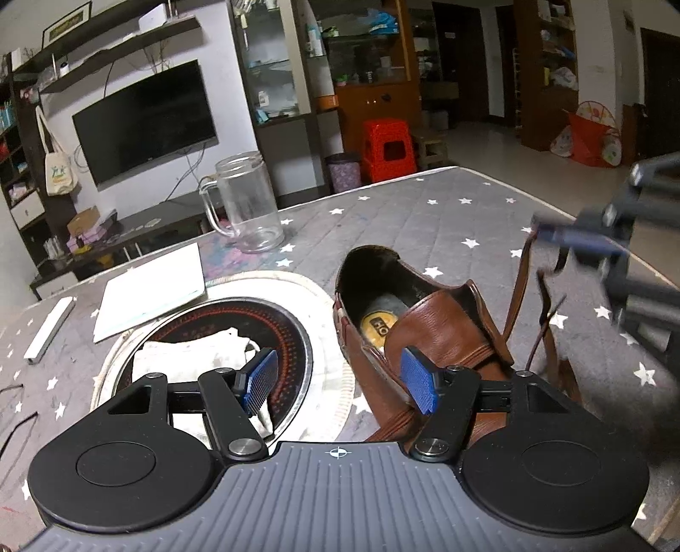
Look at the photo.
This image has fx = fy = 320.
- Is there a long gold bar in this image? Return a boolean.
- false
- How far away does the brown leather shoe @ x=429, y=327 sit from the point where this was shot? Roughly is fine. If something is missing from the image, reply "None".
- approximately 19cm
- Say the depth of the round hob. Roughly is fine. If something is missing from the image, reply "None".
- approximately 36cm
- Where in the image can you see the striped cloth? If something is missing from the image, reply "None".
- None
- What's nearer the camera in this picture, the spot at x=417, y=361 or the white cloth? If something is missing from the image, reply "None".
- the spot at x=417, y=361
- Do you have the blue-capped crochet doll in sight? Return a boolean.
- false
